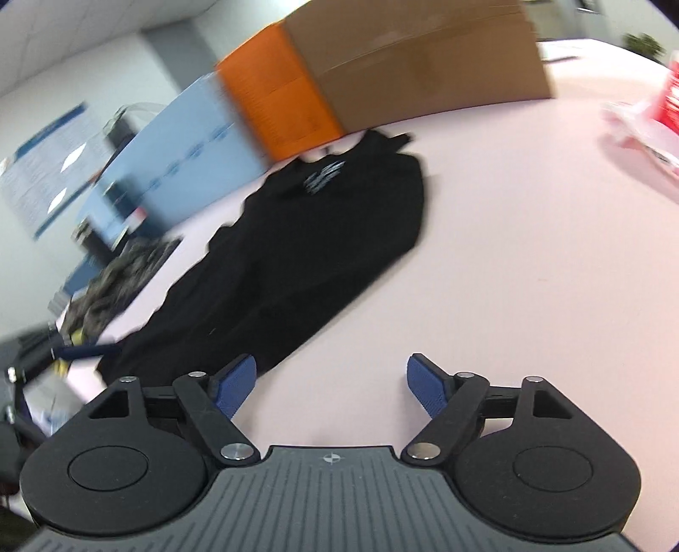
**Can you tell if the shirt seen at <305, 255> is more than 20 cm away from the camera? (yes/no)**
yes

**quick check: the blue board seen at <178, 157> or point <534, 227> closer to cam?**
point <534, 227>

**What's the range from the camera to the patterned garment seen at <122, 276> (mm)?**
about 658 mm

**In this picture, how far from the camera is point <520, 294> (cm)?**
about 18.8 cm

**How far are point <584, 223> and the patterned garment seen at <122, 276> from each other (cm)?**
about 85.5 cm

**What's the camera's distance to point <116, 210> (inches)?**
about 28.8 in

